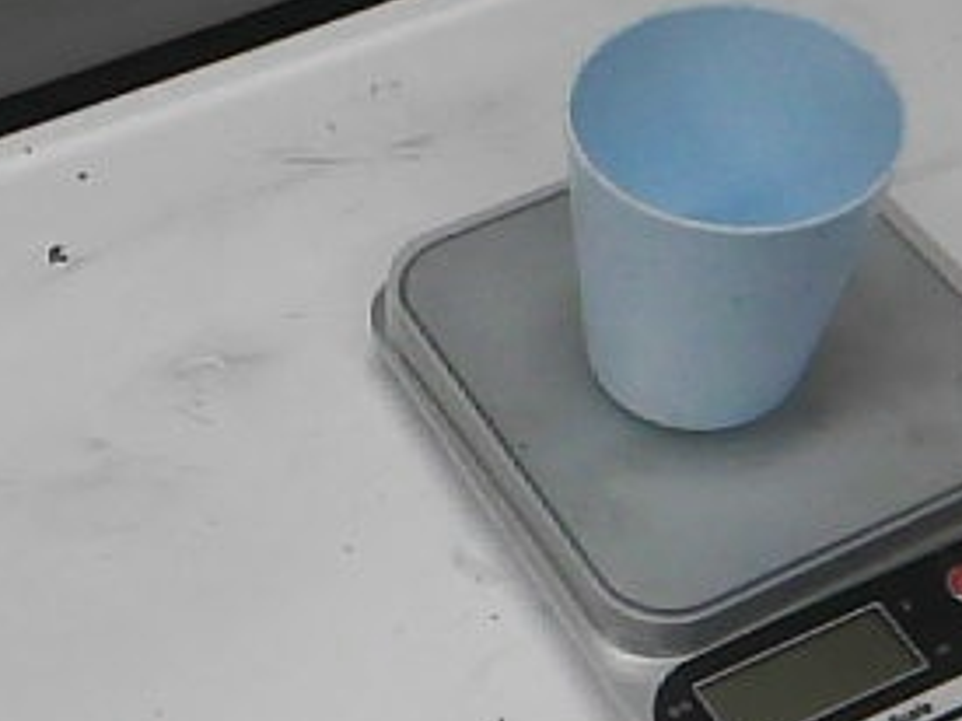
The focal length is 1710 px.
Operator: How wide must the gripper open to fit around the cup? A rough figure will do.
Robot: 7 centimeters.
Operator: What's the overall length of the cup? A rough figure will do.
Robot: 10 centimeters.
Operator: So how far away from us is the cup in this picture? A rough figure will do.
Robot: 42 centimeters.
